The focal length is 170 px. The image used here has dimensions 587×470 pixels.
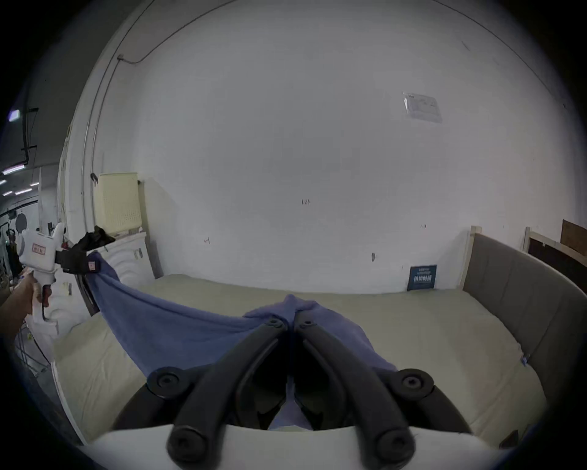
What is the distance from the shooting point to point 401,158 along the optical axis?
68.9 centimetres

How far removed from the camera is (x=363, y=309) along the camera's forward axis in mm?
686

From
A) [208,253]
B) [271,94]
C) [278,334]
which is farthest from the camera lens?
[208,253]

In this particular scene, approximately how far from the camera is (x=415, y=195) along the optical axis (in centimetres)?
71.0

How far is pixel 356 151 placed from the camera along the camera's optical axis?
0.73 m

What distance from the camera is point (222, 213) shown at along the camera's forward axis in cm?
95.5

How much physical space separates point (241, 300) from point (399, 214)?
35.80 inches

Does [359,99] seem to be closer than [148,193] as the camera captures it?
Yes

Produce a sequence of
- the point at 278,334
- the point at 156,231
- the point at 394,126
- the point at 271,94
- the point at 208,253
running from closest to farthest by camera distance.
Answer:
1. the point at 278,334
2. the point at 394,126
3. the point at 271,94
4. the point at 208,253
5. the point at 156,231

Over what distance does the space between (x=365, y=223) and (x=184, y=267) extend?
4.107 ft

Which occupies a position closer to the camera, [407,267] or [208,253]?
[407,267]

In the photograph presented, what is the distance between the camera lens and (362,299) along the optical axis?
0.77m

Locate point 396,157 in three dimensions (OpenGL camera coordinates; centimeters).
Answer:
(50.0, 37.9, -69.2)

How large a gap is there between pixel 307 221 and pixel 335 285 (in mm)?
378

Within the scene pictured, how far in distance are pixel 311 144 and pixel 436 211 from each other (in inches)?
28.75

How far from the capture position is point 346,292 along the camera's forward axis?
0.89 metres

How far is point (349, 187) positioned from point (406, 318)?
64.2 centimetres

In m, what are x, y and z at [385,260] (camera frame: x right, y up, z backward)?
(0.470, -0.128, -0.811)

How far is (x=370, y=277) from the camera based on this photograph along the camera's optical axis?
84.5 cm

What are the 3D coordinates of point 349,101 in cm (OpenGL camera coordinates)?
(28.0, 67.0, -67.5)

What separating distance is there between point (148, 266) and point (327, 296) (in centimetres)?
134.1

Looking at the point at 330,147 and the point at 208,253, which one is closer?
the point at 330,147

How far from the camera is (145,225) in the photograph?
1133 mm
